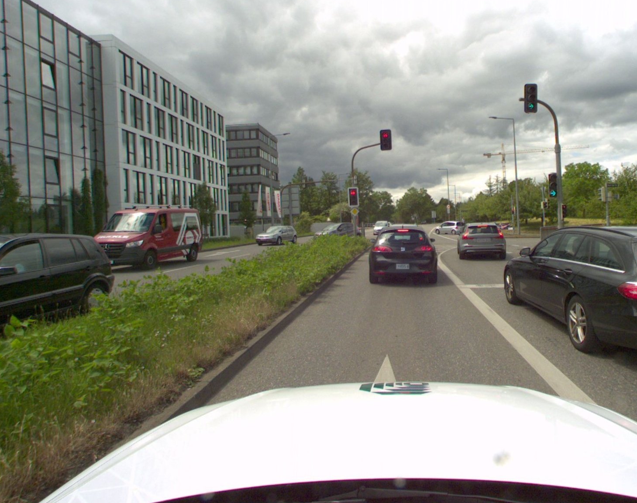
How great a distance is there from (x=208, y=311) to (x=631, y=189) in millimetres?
57648

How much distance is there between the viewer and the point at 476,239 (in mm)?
15210

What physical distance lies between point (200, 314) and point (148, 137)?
42757mm

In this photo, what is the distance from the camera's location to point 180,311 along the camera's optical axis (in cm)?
592

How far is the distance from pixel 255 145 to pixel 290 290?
251 ft

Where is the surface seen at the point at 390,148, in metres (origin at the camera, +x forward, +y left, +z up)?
(23.22, -4.18, 5.76)

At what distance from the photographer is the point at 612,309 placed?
3868 millimetres

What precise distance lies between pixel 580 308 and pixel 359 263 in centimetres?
1160

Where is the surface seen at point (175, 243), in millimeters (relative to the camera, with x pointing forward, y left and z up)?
(18349, 5574, 375)

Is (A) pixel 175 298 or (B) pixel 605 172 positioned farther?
(B) pixel 605 172

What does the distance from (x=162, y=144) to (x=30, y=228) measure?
17513 mm

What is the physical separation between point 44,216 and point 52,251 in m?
29.8

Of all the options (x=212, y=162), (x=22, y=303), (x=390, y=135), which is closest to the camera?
(x=22, y=303)

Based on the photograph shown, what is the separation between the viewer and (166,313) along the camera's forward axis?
5.91 m

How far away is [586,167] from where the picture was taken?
60.5 metres

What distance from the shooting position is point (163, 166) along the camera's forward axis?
47080 millimetres

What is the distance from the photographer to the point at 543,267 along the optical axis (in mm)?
5786

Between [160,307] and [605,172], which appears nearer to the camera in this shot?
[160,307]

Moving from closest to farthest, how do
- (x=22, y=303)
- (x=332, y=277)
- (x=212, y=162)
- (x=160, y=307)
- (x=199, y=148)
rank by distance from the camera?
(x=160, y=307) → (x=22, y=303) → (x=332, y=277) → (x=199, y=148) → (x=212, y=162)

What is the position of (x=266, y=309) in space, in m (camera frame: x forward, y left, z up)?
(6.57, 0.72, -0.84)

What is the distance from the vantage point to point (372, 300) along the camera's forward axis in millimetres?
8390

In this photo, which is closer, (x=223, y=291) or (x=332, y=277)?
(x=223, y=291)

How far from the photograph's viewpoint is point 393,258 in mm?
10133
